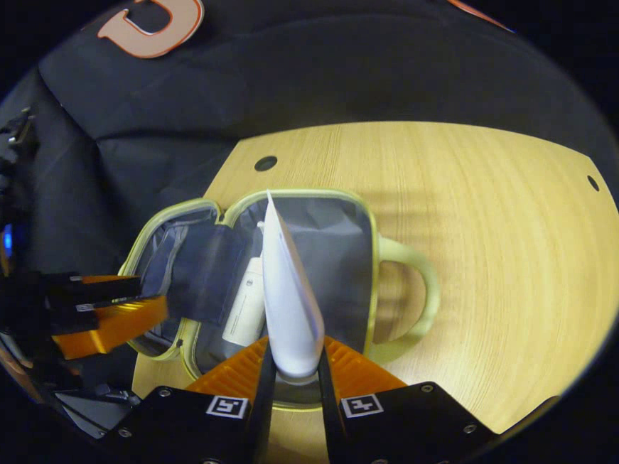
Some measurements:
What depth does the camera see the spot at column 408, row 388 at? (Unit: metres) ~0.066 metres
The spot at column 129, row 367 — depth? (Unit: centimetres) ~62.4 centimetres
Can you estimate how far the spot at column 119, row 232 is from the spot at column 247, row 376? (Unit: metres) ~0.739 metres
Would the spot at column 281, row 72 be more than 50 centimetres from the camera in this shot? no
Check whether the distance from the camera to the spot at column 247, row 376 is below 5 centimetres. no
